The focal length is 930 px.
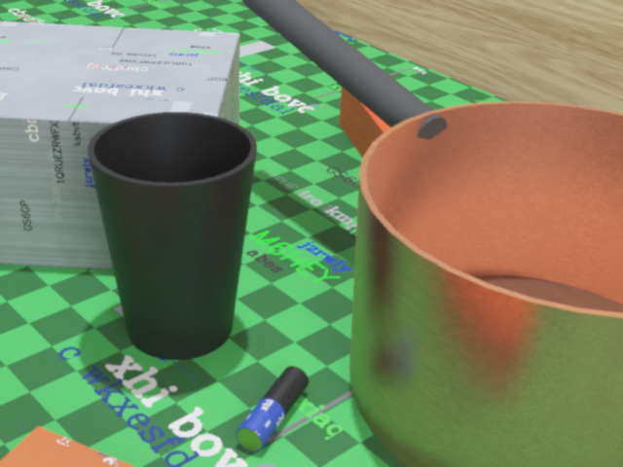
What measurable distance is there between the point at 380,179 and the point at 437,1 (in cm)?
57.3

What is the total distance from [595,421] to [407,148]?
0.589ft

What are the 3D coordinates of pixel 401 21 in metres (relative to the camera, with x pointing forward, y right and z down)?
(1.038, 0.101, -0.237)

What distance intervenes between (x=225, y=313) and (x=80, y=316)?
88 mm

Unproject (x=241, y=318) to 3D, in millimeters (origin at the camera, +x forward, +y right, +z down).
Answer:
(520, -39, 48)

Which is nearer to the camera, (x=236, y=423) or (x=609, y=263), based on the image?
(x=236, y=423)

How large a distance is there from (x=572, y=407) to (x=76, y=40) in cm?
40.6

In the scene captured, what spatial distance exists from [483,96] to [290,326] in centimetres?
37.7

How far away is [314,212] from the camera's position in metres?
0.625

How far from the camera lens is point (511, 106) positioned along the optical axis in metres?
0.507

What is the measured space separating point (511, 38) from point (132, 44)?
45.9cm

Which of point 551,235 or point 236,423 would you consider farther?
point 551,235

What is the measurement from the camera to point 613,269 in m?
0.537

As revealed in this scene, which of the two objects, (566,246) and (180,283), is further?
(566,246)

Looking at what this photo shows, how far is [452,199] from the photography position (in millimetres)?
526

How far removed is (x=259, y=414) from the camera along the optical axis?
0.433 meters

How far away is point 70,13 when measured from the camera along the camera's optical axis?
0.953 m

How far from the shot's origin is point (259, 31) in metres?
0.930

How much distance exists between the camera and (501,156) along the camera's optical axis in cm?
52.1

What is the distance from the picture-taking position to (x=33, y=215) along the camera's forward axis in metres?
0.536

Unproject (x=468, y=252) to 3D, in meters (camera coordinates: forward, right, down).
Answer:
(0.550, 0.093, 0.011)
